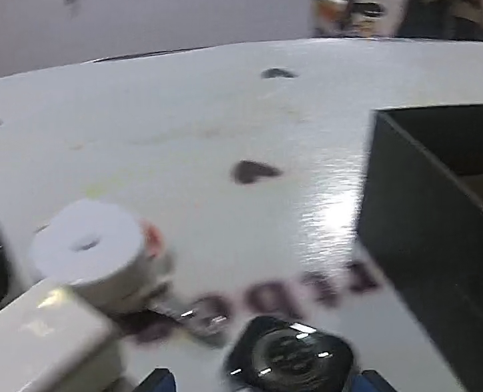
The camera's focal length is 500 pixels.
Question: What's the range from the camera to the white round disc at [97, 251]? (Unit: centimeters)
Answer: 19.7

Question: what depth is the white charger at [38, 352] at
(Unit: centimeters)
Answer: 14.9

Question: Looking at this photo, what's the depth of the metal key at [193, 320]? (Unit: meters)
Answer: 0.197

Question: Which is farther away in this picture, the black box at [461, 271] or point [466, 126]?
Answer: point [466, 126]

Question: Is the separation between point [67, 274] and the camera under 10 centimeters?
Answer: No.

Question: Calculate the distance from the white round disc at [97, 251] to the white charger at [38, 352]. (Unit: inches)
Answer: 2.2

